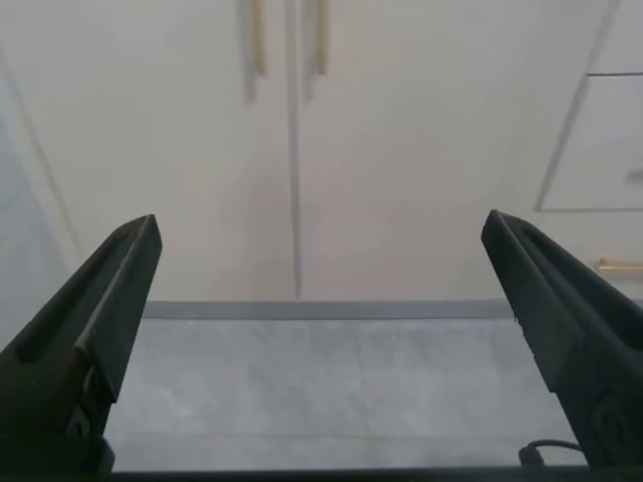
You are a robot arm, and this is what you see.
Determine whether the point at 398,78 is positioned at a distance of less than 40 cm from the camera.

No.

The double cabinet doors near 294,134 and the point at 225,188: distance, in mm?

Looks like 147 mm.

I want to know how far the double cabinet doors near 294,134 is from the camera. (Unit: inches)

Somewhere near 25.9 in.

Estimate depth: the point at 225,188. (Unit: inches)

It's 27.9 in away.

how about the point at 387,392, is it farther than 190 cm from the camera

No.

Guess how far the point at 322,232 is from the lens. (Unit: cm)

Roughly 76.9 cm.

